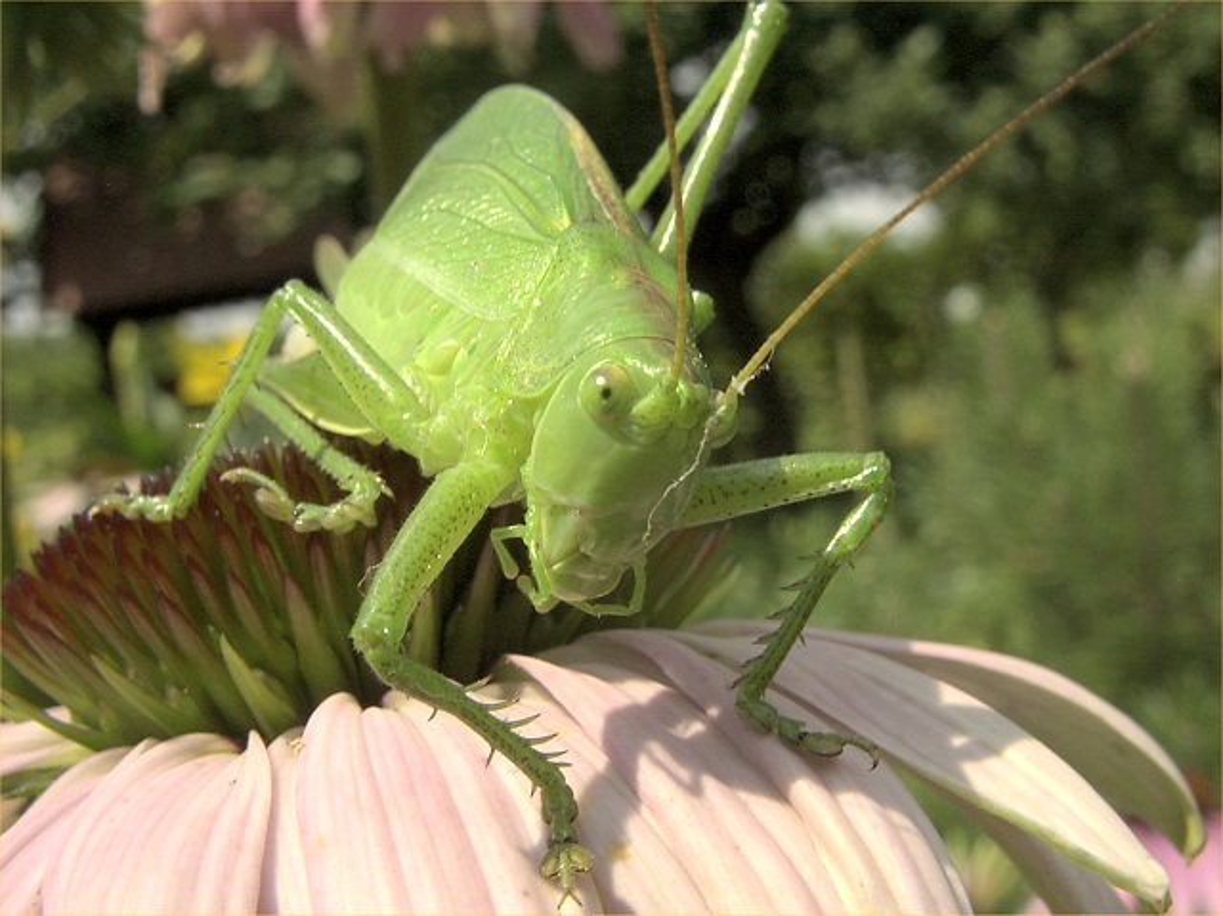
From the look of it, the pink petal at x=1061, y=727 is 7.6 cm from the camera.
